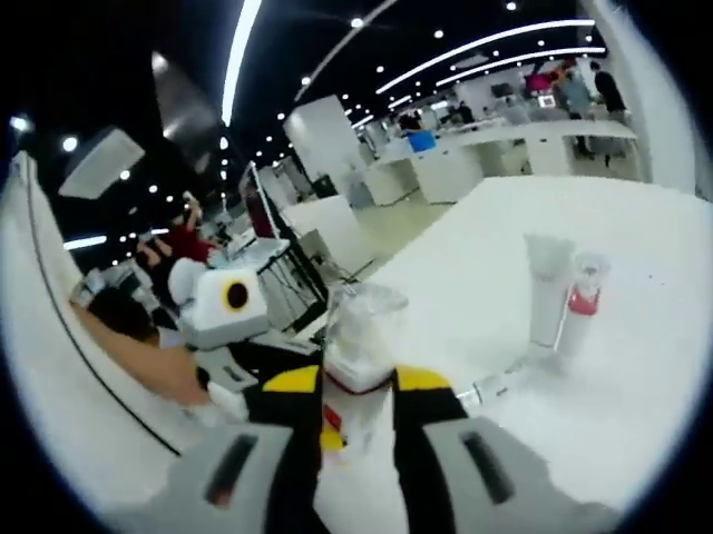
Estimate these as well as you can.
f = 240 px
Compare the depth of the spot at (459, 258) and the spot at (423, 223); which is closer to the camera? The spot at (459, 258)
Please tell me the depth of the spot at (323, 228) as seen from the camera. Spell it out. Two hundred centimetres
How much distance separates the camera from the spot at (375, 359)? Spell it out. Nine centimetres
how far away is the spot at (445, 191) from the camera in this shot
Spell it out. Two hundred sixty-five centimetres
